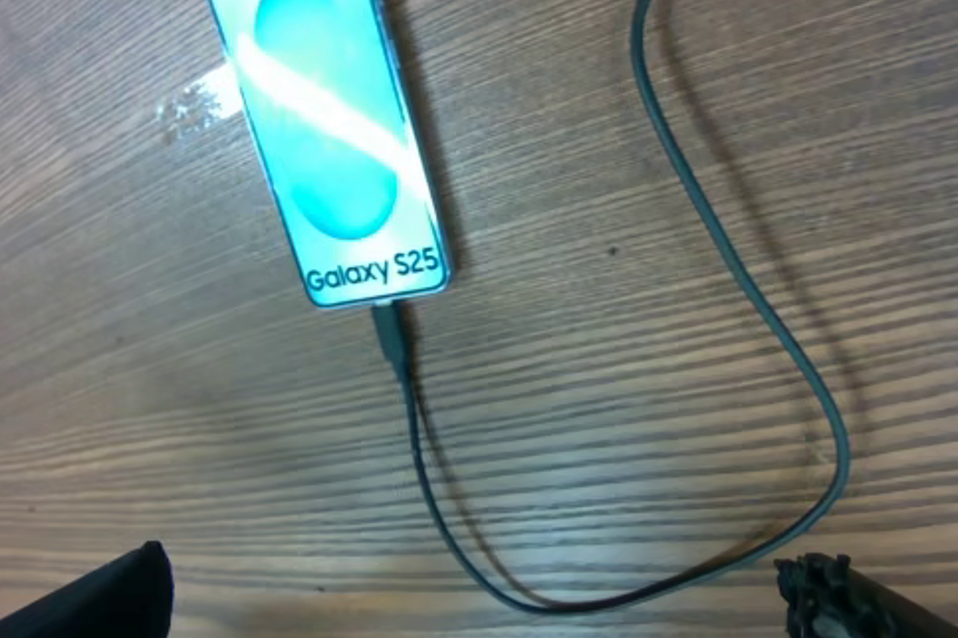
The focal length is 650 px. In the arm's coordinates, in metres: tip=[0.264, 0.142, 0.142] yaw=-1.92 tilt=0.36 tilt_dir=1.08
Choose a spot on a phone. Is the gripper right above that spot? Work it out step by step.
Phone: pixel (310, 50)
Where the gripper would land: (634, 297)
Error right in the picture ~ -0.122 m
Error up in the picture ~ 0.082 m
Picture right, in the arm's axes = (cos(yaw), sin(yaw)) = (cos(-1.92), sin(-1.92)) = (-0.342, -0.940)
Picture up, in the arm's axes = (-sin(yaw), cos(yaw)) = (0.940, -0.342)
Move = error right * picture right + error up * picture up = -0.122 * (-0.342, -0.940) + 0.082 * (0.940, -0.342) = (0.119, 0.087) m
Target = tip + move = (0.264, 0.142) + (0.119, 0.087) = (0.383, 0.229) m
Distance to move = sqrt(0.119**2 + 0.087**2) = 0.147 m
Lined up (within 0.02 m)? 0.147 >= 0.02, so no
